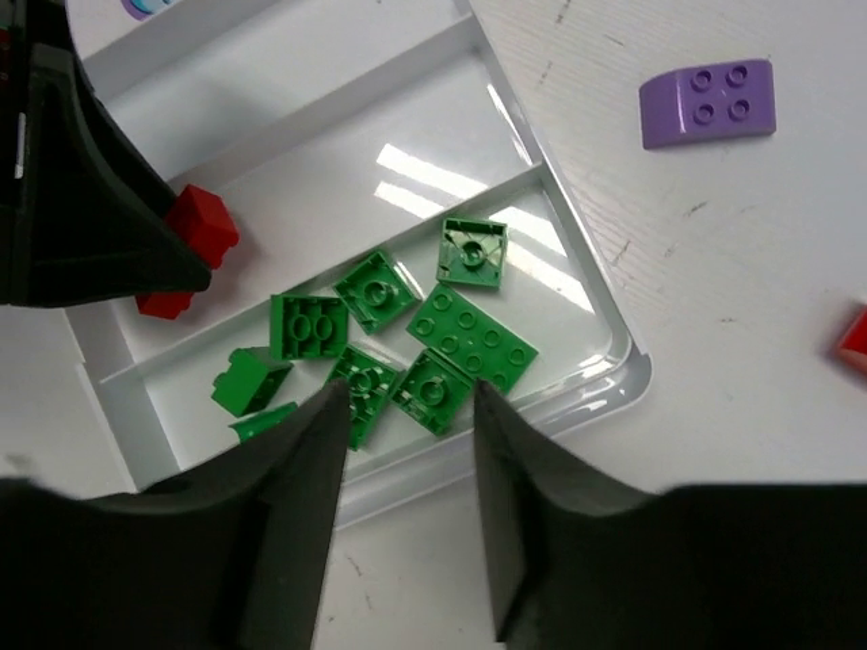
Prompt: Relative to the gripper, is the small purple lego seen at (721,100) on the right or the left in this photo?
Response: Right.

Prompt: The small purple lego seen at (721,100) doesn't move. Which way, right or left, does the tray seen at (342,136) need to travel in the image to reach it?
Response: Right.

